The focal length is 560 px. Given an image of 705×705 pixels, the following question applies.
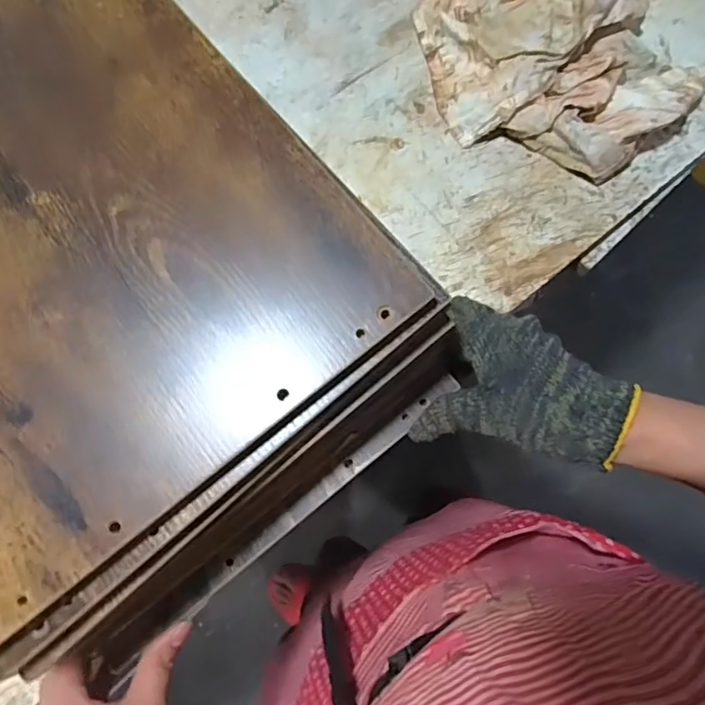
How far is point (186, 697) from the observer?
1.151 m

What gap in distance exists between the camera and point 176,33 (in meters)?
0.316

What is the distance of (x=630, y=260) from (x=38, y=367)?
1.499 metres

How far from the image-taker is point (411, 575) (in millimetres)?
478

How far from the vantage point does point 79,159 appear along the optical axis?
29.9cm

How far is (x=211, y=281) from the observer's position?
28.3 centimetres

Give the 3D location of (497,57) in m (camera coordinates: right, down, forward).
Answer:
(0.119, -0.242, 0.445)

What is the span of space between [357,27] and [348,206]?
294mm

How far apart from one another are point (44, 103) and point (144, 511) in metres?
0.229

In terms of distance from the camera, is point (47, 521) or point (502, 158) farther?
point (502, 158)

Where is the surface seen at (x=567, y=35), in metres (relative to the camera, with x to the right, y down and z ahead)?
(0.171, -0.253, 0.432)

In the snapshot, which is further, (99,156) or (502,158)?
(502,158)

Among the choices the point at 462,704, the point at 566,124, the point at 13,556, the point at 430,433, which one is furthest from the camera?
the point at 566,124

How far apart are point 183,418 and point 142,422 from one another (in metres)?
0.019

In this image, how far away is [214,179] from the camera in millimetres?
296

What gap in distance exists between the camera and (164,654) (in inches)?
13.66

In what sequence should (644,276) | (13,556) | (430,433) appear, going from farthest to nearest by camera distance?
(644,276) → (430,433) → (13,556)

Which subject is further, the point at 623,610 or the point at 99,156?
the point at 99,156

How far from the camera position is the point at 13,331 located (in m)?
0.280

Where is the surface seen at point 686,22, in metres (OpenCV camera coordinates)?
(0.309, -0.306, 0.500)

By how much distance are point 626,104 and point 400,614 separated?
0.427 meters

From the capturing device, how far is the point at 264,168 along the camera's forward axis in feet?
0.974

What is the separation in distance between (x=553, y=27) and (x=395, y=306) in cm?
31.4
